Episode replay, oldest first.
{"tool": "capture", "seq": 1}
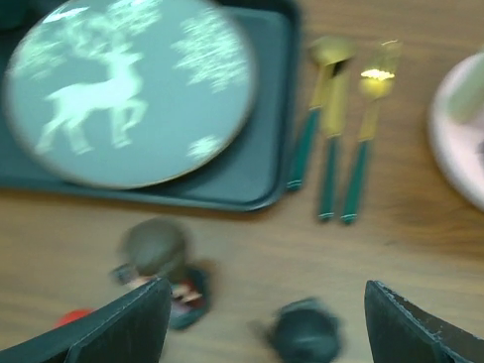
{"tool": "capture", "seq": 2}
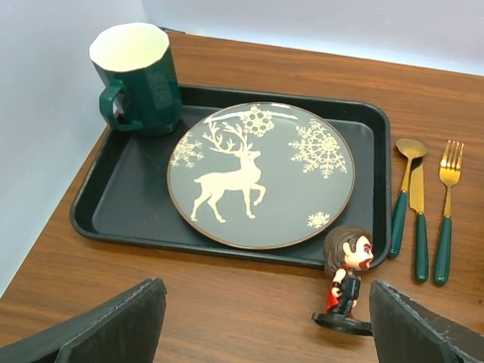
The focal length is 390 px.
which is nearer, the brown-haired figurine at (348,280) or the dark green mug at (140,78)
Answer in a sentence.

In this photo, of the brown-haired figurine at (348,280) and the dark green mug at (140,78), the one closer to the camera is the brown-haired figurine.

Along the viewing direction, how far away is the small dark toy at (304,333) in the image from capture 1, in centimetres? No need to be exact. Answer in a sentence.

Along the camera's viewing axis, the small dark toy at (304,333) in the image from capture 1 is 22 centimeters out.

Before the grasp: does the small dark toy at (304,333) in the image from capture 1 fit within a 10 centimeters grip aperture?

Yes.

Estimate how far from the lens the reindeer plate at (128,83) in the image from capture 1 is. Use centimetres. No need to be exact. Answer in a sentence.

The reindeer plate at (128,83) in the image from capture 1 has a depth from the camera of 36 centimeters.

